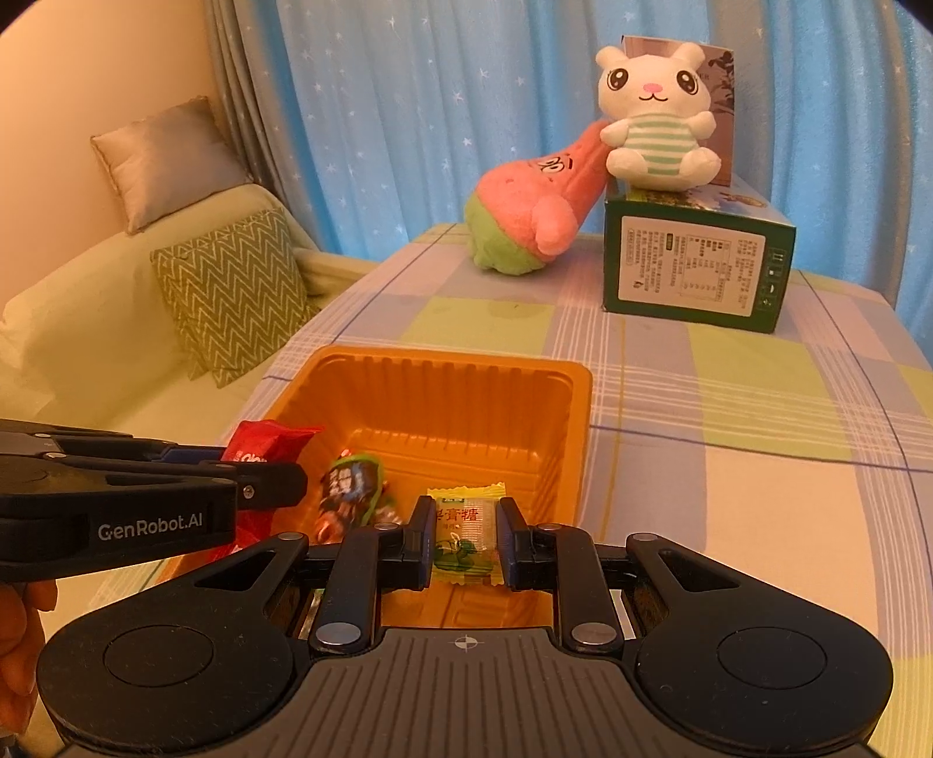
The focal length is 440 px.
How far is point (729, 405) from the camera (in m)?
0.327
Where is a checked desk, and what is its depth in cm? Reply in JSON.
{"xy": [757, 420], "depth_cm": 31.0}
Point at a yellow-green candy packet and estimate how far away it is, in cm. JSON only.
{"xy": [464, 534], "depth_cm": 13.6}
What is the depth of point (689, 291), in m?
0.401
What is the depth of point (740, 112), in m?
0.435
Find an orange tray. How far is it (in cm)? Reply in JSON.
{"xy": [513, 379], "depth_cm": 30.0}
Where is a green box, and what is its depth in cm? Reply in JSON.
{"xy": [694, 267], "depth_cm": 38.4}
